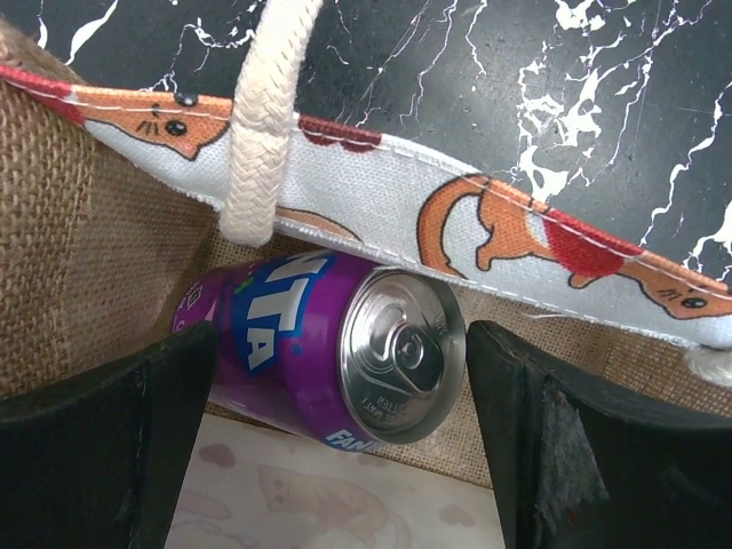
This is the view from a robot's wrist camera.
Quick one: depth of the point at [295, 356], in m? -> about 0.123 m
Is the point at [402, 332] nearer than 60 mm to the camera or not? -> no
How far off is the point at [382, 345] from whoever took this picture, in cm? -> about 12.6 cm
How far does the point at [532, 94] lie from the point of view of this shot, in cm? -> about 22.4 cm
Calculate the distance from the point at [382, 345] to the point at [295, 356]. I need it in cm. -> about 2.4 cm
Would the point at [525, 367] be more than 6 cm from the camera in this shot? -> yes
